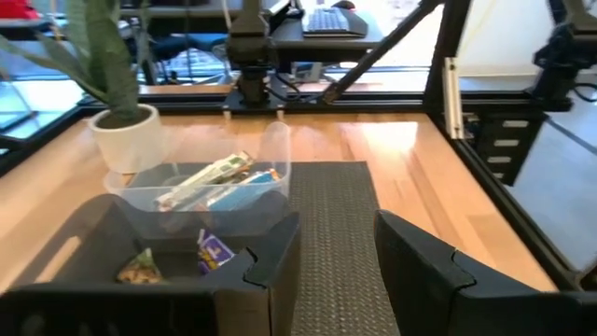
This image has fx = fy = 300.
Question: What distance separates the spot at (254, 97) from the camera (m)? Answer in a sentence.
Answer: The spot at (254, 97) has a depth from the camera of 0.611 metres.

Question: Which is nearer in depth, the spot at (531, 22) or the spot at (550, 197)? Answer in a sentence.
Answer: Between the spot at (531, 22) and the spot at (550, 197), the one that comes first in depth is the spot at (550, 197).

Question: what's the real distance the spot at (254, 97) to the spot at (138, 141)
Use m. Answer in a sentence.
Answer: The vector from the spot at (254, 97) to the spot at (138, 141) has a length of 0.245 metres.

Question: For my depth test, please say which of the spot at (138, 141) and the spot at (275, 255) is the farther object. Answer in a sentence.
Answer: In terms of distance to the camera, between the spot at (138, 141) and the spot at (275, 255) the larger belongs to the spot at (138, 141).

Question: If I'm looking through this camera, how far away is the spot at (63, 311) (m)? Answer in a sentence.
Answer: From the viewpoint of this photo, the spot at (63, 311) is 0.036 metres away.

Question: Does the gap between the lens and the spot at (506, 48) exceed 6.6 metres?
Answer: No.

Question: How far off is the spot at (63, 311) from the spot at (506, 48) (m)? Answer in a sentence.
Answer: Taking depth into account, the spot at (506, 48) and the spot at (63, 311) are 3.815 metres apart.

